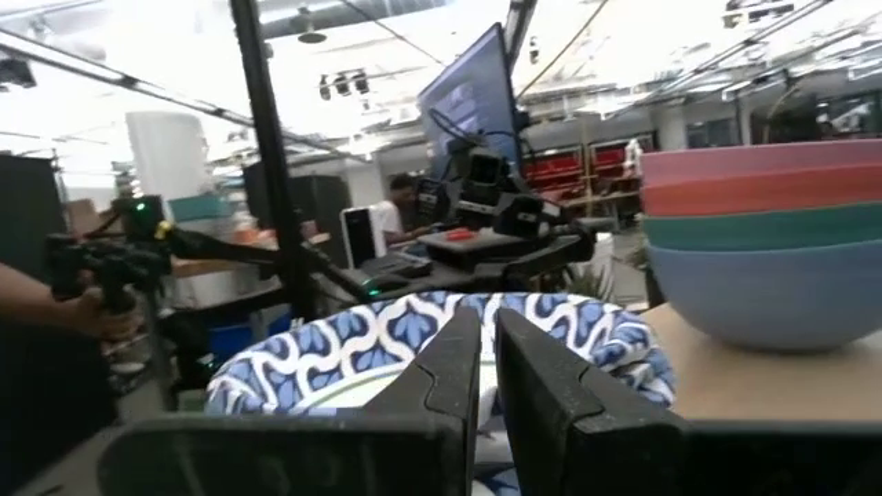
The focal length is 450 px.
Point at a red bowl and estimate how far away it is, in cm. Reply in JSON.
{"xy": [828, 186], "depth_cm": 22.1}
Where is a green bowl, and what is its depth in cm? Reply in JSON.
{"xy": [828, 226], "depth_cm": 22.4}
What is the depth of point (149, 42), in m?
3.394
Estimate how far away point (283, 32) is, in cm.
338.5
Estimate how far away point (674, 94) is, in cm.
410.0
